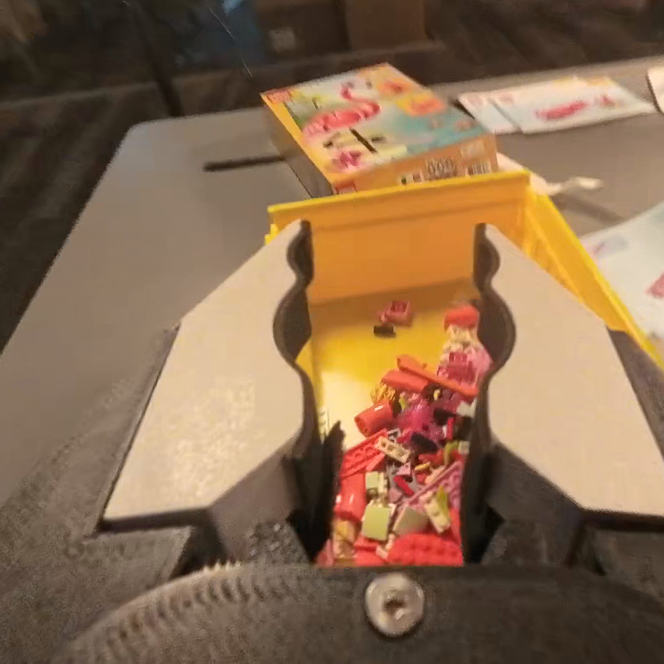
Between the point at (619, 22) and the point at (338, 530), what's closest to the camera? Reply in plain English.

That would be the point at (338, 530).

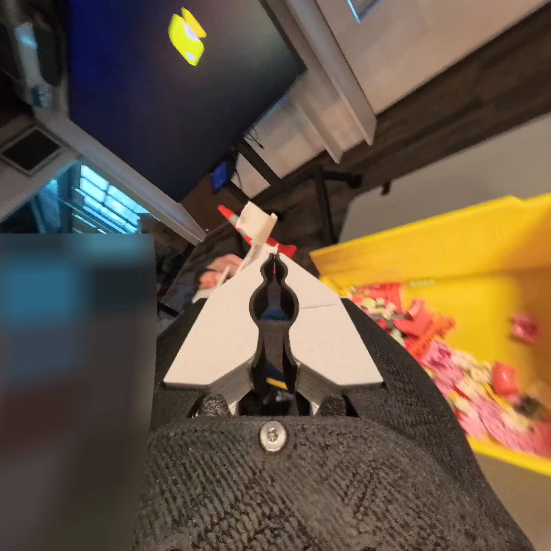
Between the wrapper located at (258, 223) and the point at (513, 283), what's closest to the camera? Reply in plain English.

That would be the wrapper located at (258, 223).

